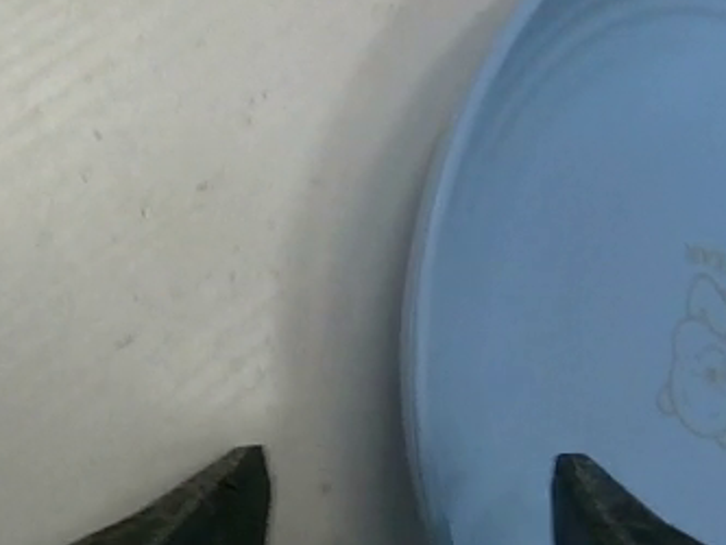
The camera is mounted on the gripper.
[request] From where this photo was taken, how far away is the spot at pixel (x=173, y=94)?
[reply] 14.7 cm
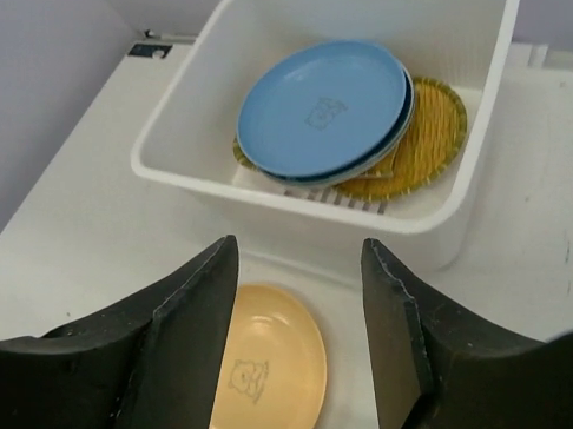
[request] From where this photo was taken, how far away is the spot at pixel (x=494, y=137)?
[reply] 51.6 cm
